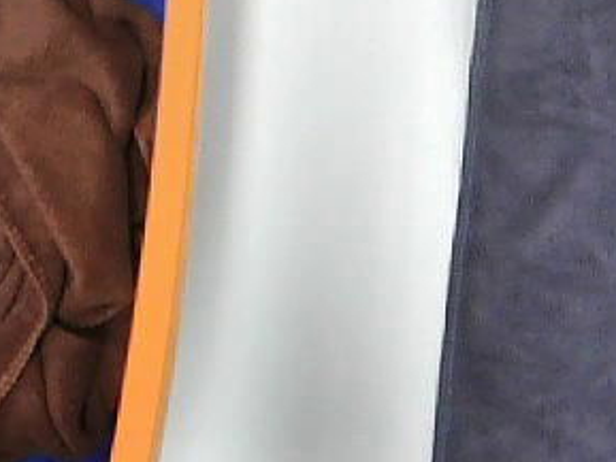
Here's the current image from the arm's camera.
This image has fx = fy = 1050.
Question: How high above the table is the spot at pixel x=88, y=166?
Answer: 8.2cm

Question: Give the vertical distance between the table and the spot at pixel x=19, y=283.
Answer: 7.1cm

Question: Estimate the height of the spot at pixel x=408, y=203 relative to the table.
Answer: 0.0cm

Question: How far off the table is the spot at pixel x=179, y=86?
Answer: 19.3cm

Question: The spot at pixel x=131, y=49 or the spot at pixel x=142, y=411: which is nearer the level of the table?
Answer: The spot at pixel x=131, y=49

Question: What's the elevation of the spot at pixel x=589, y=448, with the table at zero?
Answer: 0.0cm

